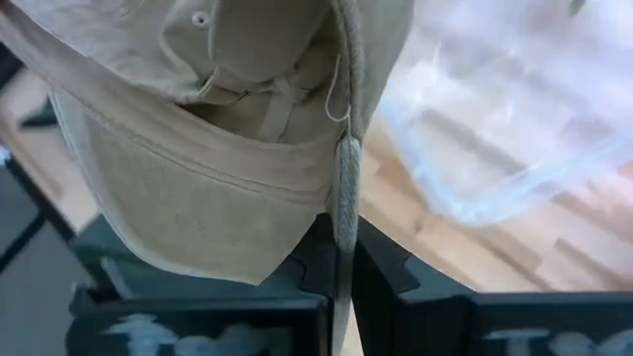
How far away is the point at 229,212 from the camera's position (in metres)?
0.162

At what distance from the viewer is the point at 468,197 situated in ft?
1.145

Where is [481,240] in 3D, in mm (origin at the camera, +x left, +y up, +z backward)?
(-173, -65, -336)

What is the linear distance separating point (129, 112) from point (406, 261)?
0.149m

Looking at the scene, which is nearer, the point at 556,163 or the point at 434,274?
the point at 434,274

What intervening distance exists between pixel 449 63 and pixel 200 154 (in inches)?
13.40

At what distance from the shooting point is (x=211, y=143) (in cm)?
15.7

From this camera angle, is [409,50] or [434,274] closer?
[434,274]

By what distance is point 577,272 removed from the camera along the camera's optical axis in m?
0.313

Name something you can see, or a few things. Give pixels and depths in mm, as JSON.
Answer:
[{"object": "hat", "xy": [219, 148], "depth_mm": 156}]

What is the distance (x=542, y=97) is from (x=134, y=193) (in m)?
0.408

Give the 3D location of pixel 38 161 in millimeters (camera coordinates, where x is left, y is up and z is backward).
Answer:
(420, 25, -483)

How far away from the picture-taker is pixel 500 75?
1.219ft

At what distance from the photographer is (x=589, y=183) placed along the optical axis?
1.077 feet

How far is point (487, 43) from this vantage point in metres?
0.388

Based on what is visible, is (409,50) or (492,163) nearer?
(492,163)

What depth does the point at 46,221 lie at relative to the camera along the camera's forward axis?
0.451m

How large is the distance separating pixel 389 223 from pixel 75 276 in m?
0.404
